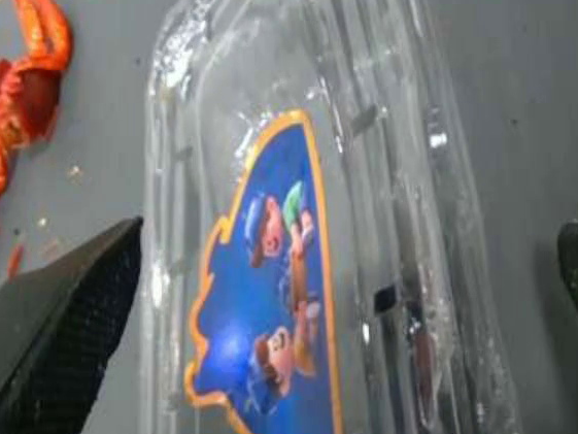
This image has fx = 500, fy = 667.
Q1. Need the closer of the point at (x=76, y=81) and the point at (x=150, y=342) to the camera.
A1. The point at (x=150, y=342) is in front.

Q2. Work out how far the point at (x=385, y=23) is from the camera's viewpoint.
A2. It's roughly 151 mm from the lens.

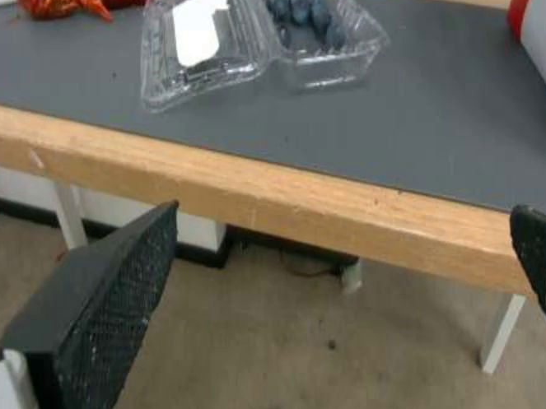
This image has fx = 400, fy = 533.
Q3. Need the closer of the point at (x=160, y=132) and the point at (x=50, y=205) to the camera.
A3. The point at (x=160, y=132) is in front.

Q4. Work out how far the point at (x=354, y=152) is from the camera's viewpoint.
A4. It's roughly 284 mm from the lens.

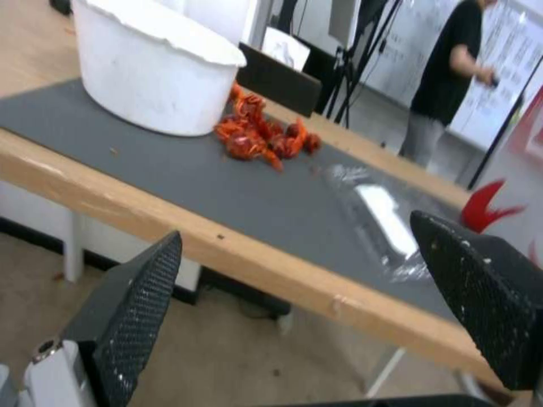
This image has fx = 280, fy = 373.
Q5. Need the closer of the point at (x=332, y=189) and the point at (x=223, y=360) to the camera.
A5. The point at (x=332, y=189) is in front.

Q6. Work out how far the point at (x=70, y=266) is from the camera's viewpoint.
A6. It's roughly 1029 mm from the lens.

